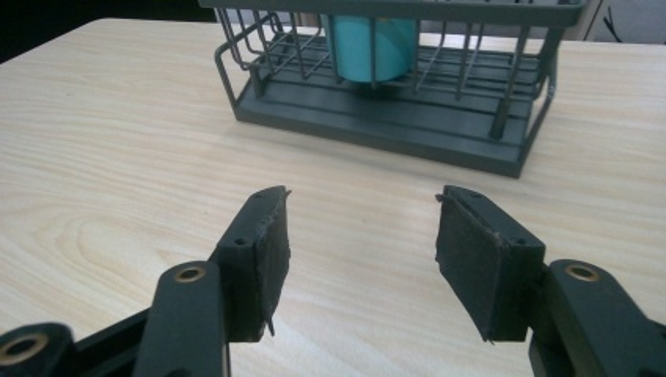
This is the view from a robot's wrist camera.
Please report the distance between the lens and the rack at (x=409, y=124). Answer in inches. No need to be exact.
10
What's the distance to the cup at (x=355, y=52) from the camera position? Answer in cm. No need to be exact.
23
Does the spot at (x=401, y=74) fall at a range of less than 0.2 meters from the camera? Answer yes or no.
No
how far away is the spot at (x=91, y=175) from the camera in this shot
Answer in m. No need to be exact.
0.27
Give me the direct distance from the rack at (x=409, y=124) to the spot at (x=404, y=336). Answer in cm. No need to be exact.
14
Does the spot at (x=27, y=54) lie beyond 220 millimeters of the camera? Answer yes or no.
Yes
